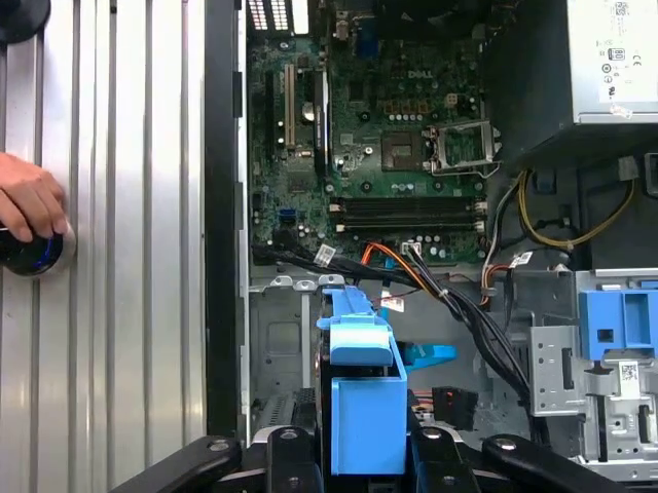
Looking through the camera, the point at (425, 227) is about 16 inches away.
From where the picture was taken, the point at (611, 406) is about 11 inches away.
Measured from the camera, the point at (103, 80) is 18 inches away.
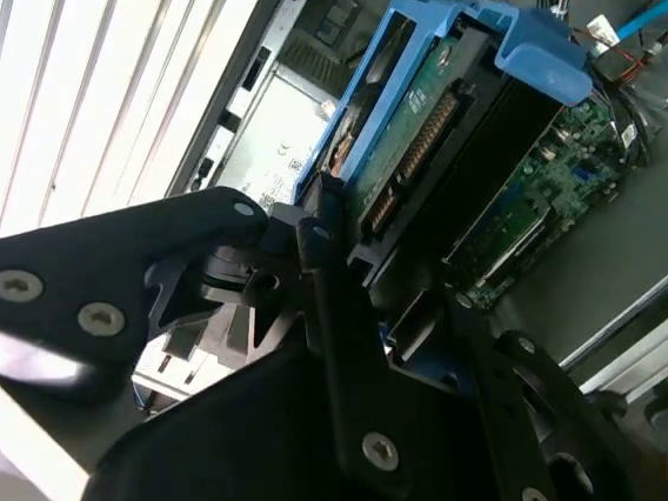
Looking through the camera, the point at (467, 191) is about 5 inches away.
From where the picture was taken, the point at (435, 321) is about 5 inches away.
Measured from the camera, the point at (625, 160) is 17 inches away.
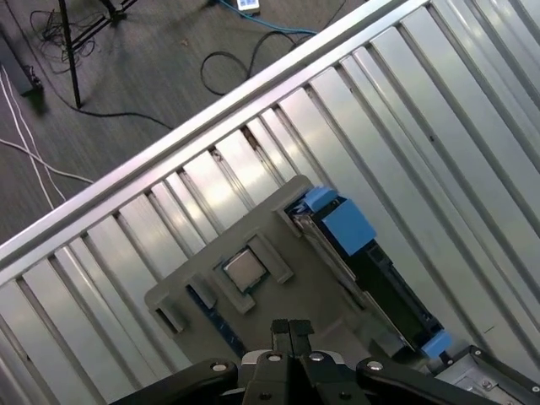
Looking through the camera, the point at (72, 168) is about 47 inches away.
From where the picture was taken, the point at (249, 252) is about 13 inches away.
Measured from the camera, the point at (492, 29) is 14 inches away.
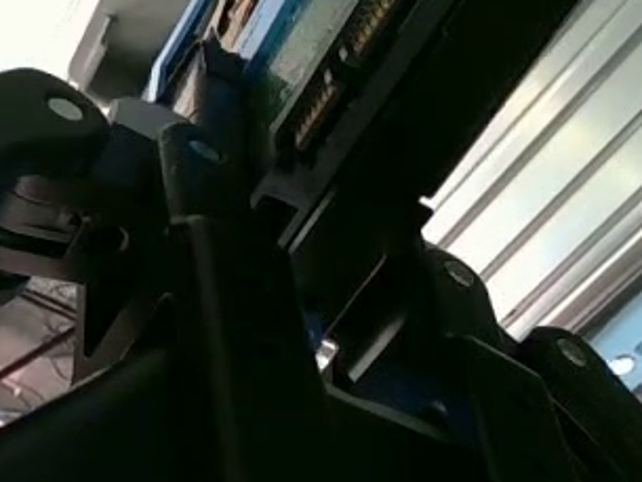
Looking through the camera, the point at (344, 304) is about 5 inches away.
From where the picture was taken, the point at (194, 165) is about 4 inches away.
Measured from the camera, the point at (510, 251) is 22 inches away.
